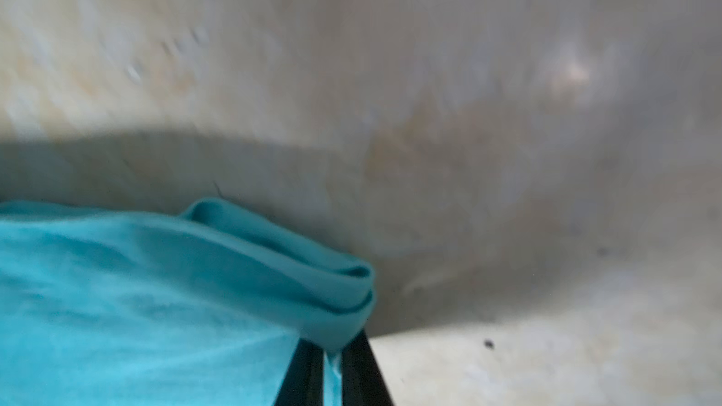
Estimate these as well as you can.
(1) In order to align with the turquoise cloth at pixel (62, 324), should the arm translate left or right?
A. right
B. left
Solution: B
